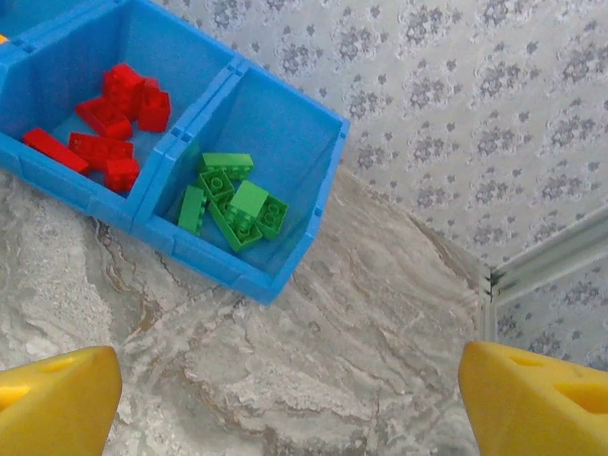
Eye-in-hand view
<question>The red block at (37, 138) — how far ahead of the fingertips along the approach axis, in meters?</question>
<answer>0.310 meters</answer>
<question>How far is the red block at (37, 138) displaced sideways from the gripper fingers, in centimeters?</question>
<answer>left: 24.4 centimeters</answer>
